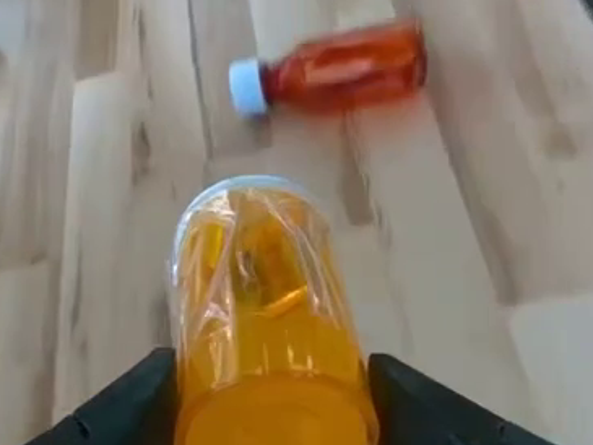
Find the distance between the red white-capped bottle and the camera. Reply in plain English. From the lens, the red white-capped bottle is about 0.289 m away.
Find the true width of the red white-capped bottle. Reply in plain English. The true width of the red white-capped bottle is 0.042 m.
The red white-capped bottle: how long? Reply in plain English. The span of the red white-capped bottle along its longest direction is 0.108 m.
